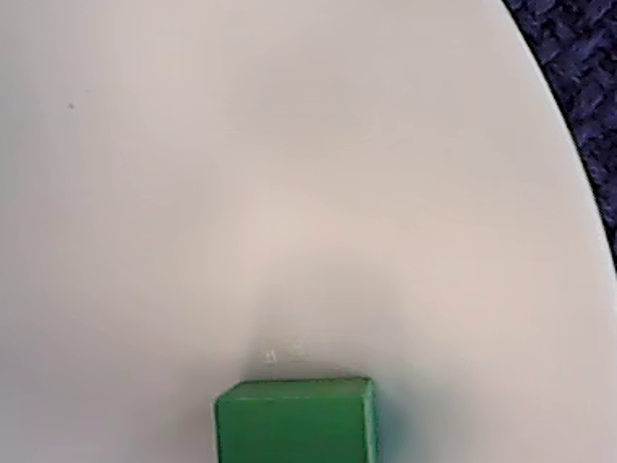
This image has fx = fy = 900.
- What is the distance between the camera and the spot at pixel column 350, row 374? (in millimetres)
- 140mm or so.
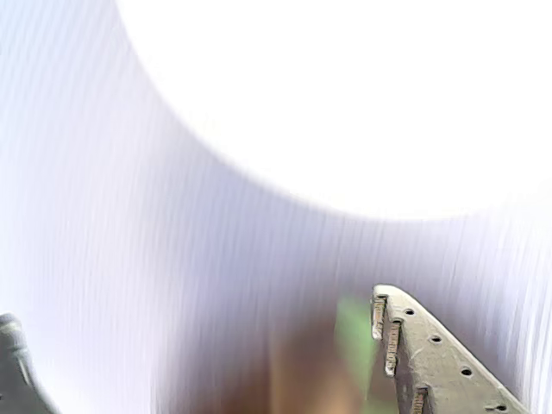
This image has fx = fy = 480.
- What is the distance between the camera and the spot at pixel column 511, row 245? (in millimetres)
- 194mm or so.
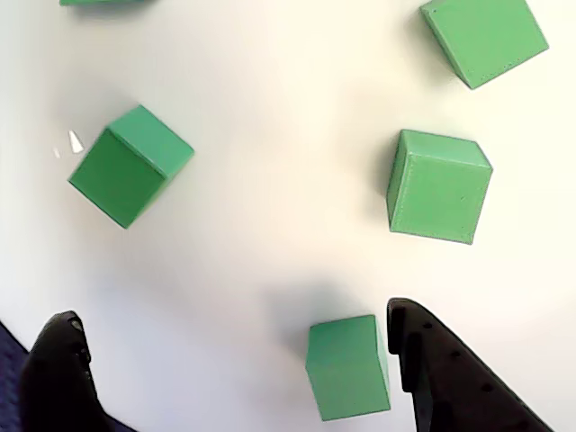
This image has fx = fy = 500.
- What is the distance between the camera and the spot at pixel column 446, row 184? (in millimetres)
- 112mm or so.
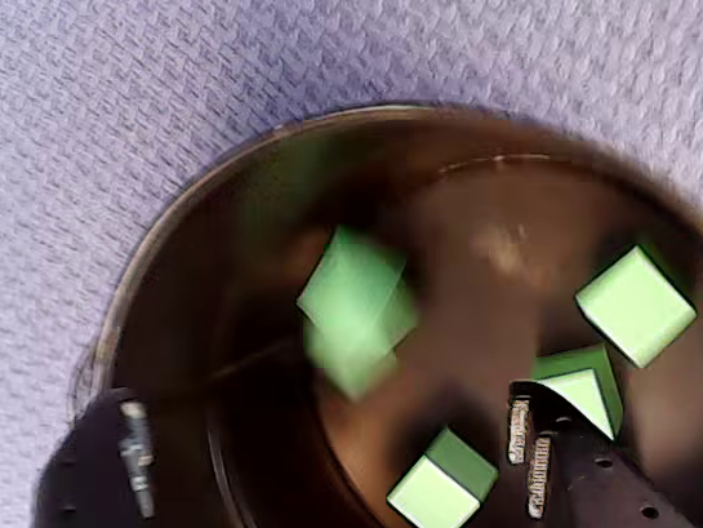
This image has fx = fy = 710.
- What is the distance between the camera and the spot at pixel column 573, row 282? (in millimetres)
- 191mm or so.
